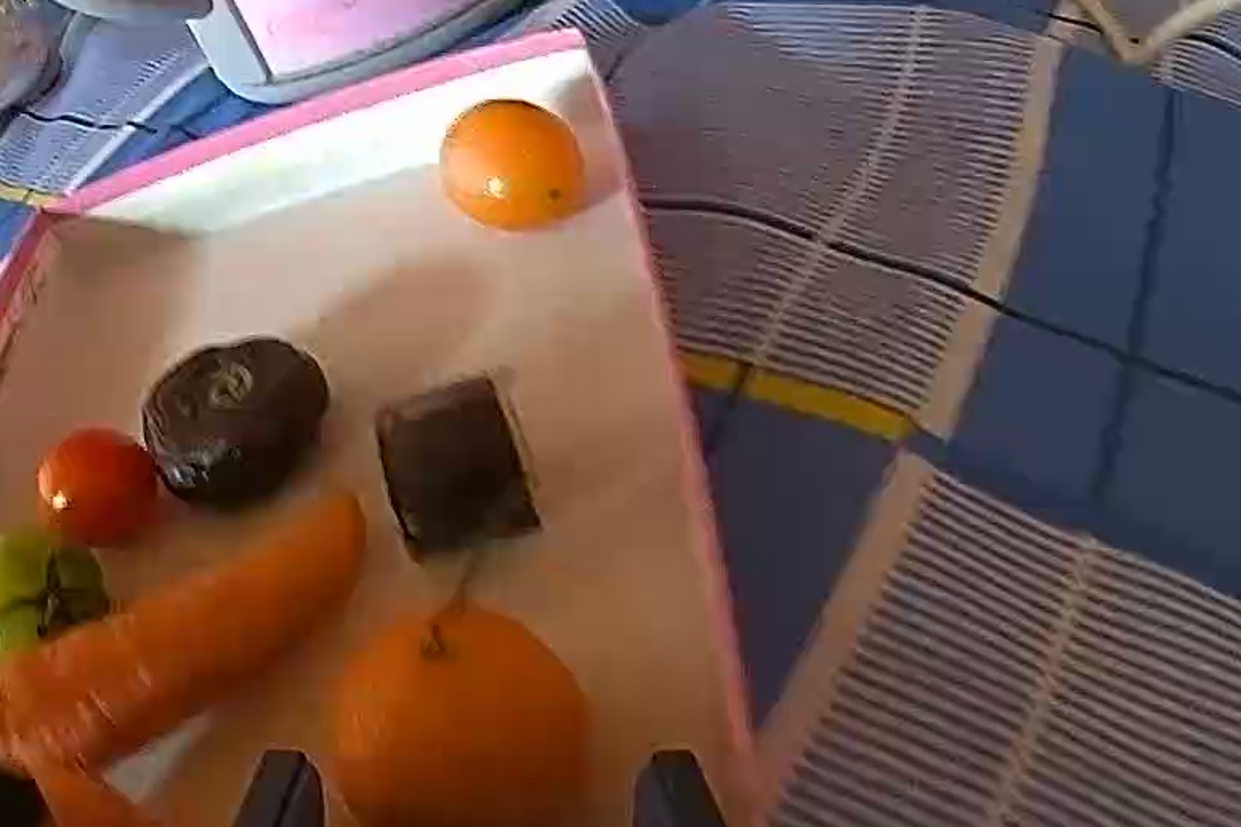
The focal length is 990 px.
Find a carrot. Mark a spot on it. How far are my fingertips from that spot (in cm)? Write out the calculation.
Where the fingertips would meet: pixel (484, 784), depth ≈ 12.9 cm
Carrot: pixel (127, 678), depth ≈ 17.1 cm
Ahead = object depth − fingertip depth = 17.1 − 12.9 = 4.2 cm
Right of the fingertips ≈ -6.5 cm
Down from the fingertips ≈ -0.6 cm
Total distance = √(ahead² + right² + down²) = √(4.2² + (-6.5)² + (-0.6)²) = 7.8 cm
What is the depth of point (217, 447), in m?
0.204
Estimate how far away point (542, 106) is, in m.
0.253
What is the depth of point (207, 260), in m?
0.284
